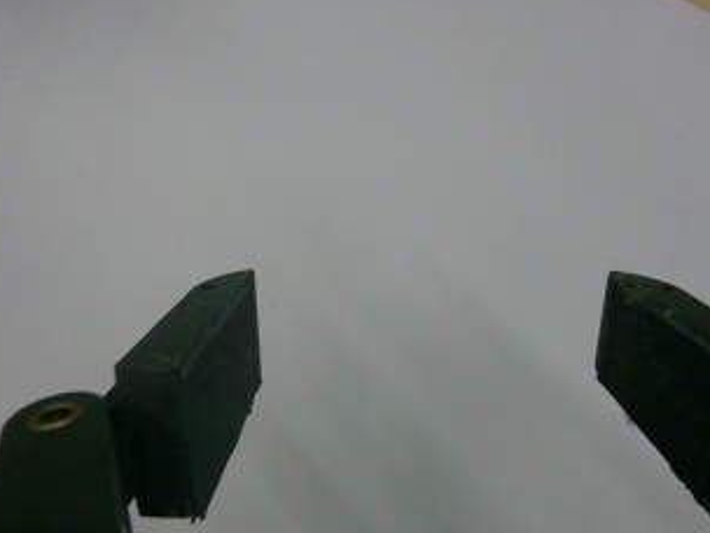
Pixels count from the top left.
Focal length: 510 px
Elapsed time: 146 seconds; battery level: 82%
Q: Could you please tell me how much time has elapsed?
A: 146 seconds
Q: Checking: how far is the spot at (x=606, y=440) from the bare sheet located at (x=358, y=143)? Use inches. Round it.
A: Roughly 7in.
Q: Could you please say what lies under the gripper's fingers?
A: A plain, pale surface lies under the gripper's fingers.
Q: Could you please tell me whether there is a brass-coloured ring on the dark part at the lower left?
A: Yes, there is a brass-coloured ring on the dark part at the lower left.
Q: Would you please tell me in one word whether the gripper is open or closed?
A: Open
